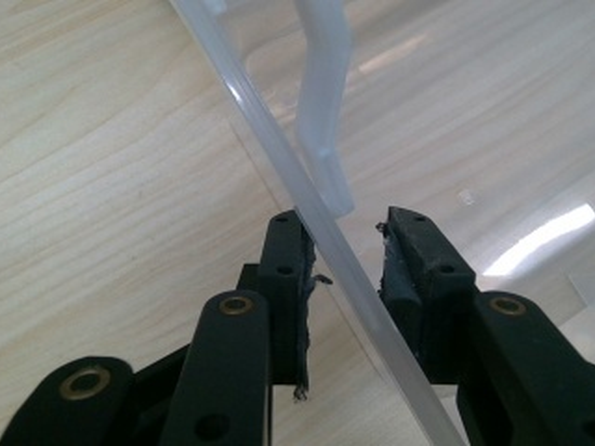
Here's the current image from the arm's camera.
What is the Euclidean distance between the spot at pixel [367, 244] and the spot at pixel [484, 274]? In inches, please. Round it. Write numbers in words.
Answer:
Two inches.
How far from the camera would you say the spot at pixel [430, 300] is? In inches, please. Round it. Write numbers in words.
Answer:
Three inches.
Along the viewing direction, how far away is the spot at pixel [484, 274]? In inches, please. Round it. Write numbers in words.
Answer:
Seven inches.
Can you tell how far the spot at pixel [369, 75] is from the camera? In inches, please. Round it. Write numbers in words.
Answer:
Seven inches.
